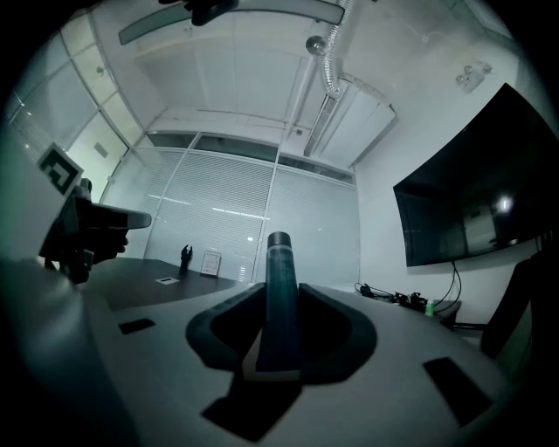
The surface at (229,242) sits 1.34 metres from the camera.
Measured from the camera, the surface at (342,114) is 1.22 metres away.
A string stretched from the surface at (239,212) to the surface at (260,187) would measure 0.41 metres.
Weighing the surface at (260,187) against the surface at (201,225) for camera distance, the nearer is the surface at (201,225).
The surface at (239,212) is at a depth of 1.46 metres.
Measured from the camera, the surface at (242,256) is 1.32 metres away.
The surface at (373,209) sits 1.46 metres from the camera.
